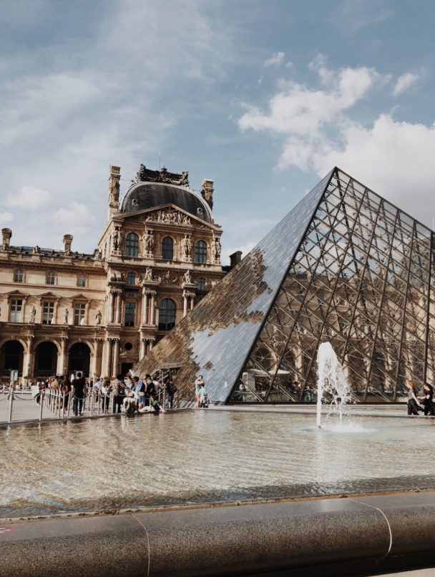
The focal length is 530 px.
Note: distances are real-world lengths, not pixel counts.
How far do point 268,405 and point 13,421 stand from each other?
7.25 m

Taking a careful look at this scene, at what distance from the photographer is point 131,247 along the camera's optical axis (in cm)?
4741

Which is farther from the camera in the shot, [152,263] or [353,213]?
[152,263]

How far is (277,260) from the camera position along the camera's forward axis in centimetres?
2015

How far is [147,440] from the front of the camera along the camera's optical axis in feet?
26.0

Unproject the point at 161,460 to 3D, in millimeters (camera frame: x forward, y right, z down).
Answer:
(5853, -624, 1917)

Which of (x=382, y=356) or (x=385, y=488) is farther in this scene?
(x=382, y=356)

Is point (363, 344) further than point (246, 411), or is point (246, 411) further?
point (363, 344)

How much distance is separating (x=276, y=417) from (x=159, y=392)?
18.5ft

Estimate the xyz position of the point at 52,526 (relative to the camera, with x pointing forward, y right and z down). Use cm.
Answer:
(254, -79, 115)

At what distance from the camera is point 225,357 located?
670 inches

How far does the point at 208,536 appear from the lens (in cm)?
251

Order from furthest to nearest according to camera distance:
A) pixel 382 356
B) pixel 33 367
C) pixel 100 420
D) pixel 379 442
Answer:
1. pixel 33 367
2. pixel 382 356
3. pixel 100 420
4. pixel 379 442

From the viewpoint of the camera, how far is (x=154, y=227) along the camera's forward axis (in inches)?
1885

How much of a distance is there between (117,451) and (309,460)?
241 centimetres

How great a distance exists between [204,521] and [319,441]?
5.56 meters

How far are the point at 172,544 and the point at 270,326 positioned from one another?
1419 centimetres

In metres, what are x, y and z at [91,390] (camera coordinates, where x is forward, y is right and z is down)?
(15.03, -3.57, 2.91)

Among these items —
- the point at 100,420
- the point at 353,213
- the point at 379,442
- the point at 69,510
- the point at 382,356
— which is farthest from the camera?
the point at 353,213

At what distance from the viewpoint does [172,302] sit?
1872 inches

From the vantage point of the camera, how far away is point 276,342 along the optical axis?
1618 centimetres

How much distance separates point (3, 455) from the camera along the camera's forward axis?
622 cm

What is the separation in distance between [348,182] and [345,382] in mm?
10614
